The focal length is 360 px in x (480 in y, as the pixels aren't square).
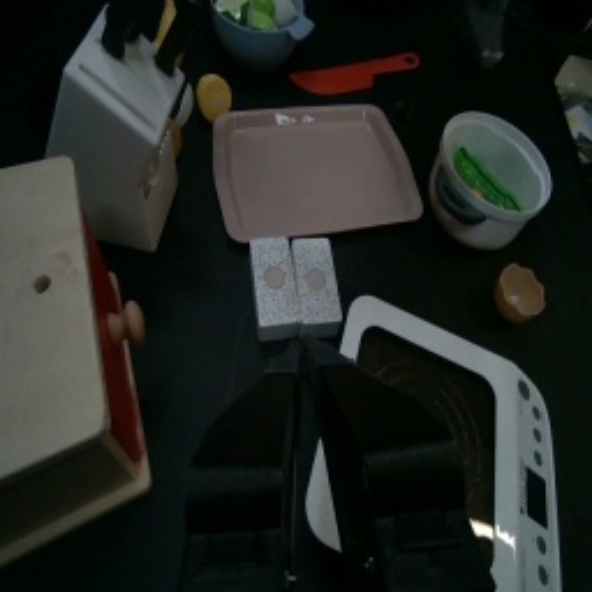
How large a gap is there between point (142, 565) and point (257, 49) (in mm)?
478

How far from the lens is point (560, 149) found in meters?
0.549

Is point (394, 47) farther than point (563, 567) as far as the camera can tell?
Yes

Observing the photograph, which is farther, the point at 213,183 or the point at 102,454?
the point at 213,183

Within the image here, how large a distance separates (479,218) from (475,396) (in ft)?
0.520

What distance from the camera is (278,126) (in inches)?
19.43

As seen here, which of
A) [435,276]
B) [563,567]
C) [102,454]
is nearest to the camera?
[102,454]

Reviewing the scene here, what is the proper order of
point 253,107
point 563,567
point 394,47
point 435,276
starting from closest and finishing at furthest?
point 563,567 → point 435,276 → point 253,107 → point 394,47

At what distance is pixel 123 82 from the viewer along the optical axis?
0.278 m

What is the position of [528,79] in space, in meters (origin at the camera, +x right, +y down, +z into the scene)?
(0.402, -0.286, 0.625)

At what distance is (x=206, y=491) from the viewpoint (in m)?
0.069

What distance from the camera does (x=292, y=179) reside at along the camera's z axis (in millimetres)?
451

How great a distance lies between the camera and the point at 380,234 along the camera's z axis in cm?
42.6

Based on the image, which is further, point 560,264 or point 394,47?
point 394,47

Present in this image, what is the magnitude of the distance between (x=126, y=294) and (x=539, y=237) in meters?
0.489

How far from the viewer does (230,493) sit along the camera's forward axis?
6.9cm

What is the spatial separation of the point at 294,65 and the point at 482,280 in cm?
37.2

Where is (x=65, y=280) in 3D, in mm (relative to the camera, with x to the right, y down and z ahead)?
(-138, -8, 214)

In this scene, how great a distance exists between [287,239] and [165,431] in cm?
19.4

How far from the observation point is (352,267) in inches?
15.80

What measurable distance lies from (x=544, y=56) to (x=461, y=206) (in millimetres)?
476

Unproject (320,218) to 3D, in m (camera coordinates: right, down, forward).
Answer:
(0.027, -0.071, 0.428)

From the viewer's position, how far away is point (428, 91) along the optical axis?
575mm
